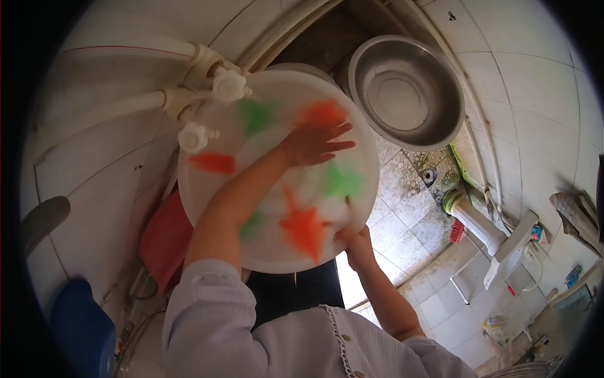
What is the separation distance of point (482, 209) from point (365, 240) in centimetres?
168.9

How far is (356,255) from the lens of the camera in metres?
0.349

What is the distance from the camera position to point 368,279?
0.347 metres

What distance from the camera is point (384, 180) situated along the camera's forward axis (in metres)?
1.192

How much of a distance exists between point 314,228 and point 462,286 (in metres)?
1.810

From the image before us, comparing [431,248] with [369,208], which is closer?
[369,208]

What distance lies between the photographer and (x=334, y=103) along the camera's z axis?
1.125 feet

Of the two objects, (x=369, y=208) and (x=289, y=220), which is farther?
(x=289, y=220)

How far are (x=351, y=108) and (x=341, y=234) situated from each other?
241 mm

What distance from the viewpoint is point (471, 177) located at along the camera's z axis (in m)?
1.125

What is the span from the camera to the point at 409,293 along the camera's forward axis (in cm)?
177.8

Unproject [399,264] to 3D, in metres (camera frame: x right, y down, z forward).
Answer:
(0.817, 0.649, 1.726)

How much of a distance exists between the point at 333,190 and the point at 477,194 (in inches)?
59.19

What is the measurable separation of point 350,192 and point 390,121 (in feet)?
1.181

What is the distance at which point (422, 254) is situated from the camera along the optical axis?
172.0 centimetres

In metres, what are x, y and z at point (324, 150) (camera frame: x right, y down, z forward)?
(0.015, -0.104, 0.403)

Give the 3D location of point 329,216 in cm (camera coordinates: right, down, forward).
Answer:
(2.7, 3.8, 43.2)

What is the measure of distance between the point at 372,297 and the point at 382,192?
38.36 inches

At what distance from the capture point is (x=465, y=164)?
1.095 meters

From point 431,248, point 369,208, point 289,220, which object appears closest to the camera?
point 369,208

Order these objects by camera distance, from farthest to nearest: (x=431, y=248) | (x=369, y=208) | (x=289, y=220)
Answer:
(x=431, y=248)
(x=289, y=220)
(x=369, y=208)

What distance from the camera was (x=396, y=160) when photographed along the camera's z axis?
3.698ft
